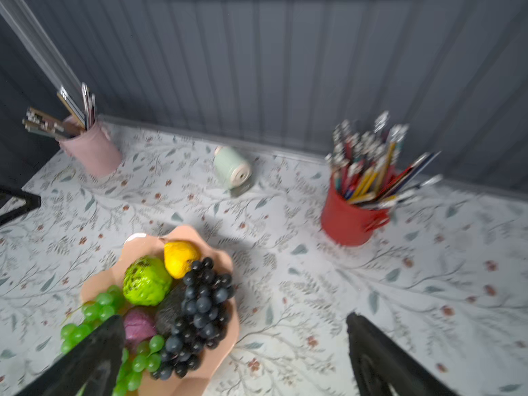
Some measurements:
Quick one: lateral offset from the jaws to the bowl at (96, 285)? Answer in centimeters. Leave out the unit. Positive means right. Answer: -22
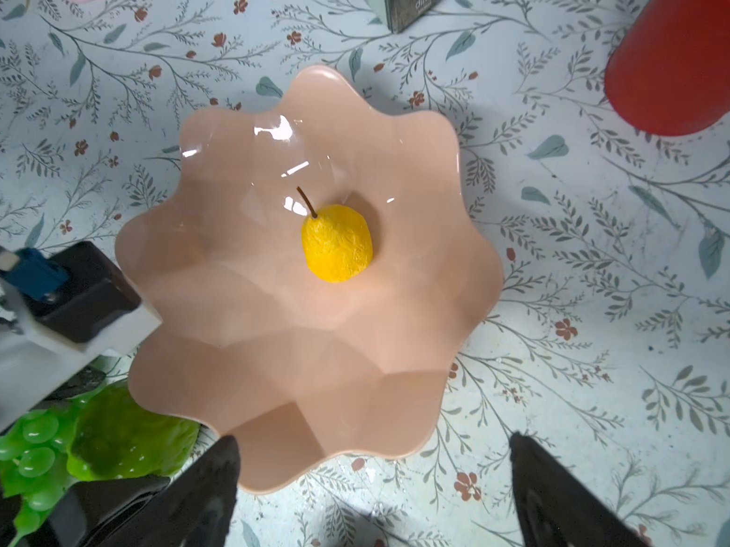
Quick one: lateral offset from the jaws to the fruit bowl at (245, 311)? Answer in centimeters. Leave out the unit. Count right as positive. Answer: -10
